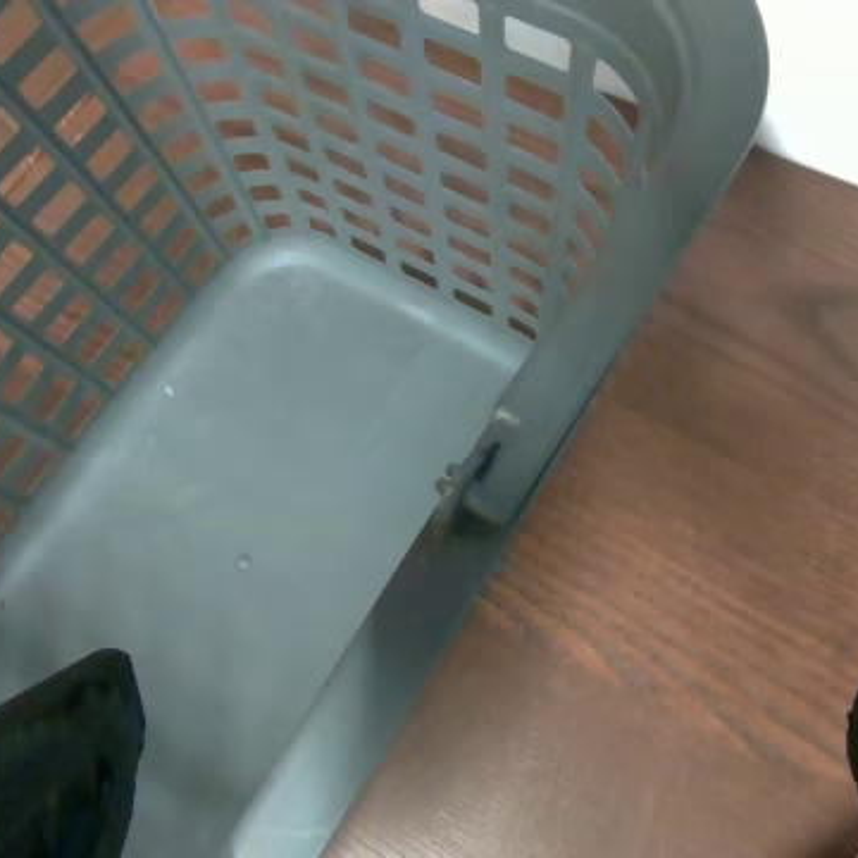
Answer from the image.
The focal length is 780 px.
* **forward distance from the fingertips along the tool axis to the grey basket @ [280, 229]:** 393mm
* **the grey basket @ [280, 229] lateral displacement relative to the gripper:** left by 135mm
